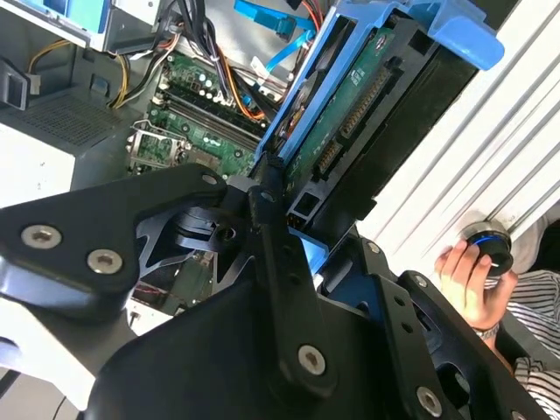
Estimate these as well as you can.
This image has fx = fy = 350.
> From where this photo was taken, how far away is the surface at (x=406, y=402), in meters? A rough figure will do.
0.07 meters.
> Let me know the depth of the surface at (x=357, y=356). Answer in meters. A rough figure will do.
0.08 meters.
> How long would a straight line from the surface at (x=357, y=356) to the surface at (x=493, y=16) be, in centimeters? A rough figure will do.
25 centimeters.
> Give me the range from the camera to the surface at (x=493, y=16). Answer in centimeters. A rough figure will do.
22 centimeters.
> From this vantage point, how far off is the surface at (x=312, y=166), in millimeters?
124 millimeters.
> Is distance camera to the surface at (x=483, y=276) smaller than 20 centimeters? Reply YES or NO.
NO.
